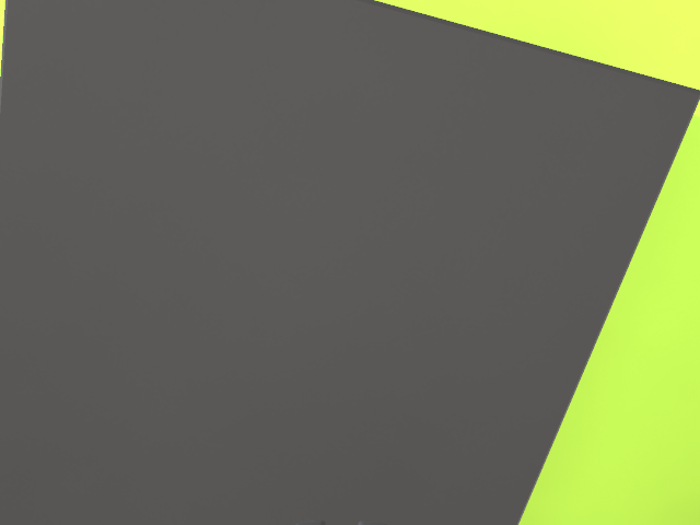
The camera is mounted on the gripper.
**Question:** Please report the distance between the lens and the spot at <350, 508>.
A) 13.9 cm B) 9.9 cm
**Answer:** A) 13.9 cm

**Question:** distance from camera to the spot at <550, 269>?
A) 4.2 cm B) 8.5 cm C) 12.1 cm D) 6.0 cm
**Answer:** C) 12.1 cm

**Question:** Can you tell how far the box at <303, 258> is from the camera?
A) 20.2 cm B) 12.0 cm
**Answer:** B) 12.0 cm

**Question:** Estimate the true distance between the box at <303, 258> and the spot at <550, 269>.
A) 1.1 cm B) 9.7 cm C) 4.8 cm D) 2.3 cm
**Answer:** C) 4.8 cm

